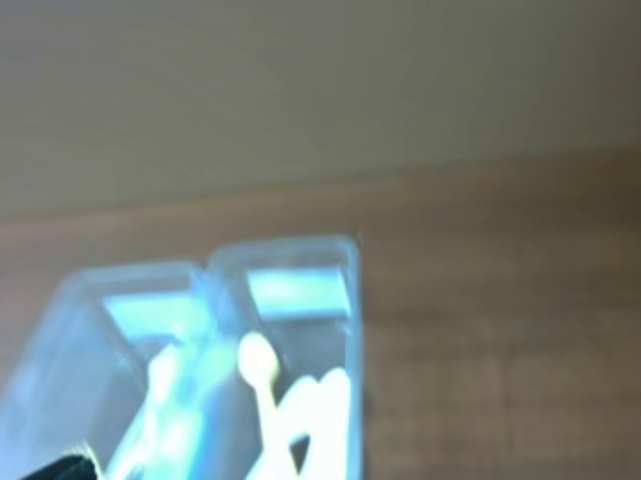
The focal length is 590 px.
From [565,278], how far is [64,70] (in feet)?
1.86

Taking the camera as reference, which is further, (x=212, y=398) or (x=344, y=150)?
(x=344, y=150)

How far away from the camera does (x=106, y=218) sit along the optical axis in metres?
0.80

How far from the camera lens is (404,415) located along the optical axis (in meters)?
0.49

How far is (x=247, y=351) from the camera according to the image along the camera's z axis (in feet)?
1.85

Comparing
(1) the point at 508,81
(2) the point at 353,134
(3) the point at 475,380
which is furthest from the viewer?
(2) the point at 353,134

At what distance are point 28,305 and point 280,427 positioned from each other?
36.9 centimetres

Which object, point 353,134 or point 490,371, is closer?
point 490,371

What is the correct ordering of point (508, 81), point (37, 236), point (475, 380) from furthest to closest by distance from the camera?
point (37, 236), point (508, 81), point (475, 380)

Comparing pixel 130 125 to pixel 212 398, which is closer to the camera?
pixel 212 398

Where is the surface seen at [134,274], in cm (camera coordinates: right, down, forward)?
(-16.3, 3.2, 54.8)

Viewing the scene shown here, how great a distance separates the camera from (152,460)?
511mm

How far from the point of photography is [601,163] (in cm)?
68.2

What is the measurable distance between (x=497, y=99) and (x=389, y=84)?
0.404 ft

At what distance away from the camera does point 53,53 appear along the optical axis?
66.4cm

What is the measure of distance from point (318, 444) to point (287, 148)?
372 mm

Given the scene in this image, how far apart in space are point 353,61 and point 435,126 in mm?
124

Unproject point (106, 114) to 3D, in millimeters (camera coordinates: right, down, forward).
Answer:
(-238, -141, 707)

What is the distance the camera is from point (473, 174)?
0.72 meters

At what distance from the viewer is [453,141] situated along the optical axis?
70.1 cm

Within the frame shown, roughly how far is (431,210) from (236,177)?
248mm

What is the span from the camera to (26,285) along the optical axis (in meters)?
0.73

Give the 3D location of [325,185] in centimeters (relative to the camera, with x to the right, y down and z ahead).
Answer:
(1.0, -6.8, 75.5)
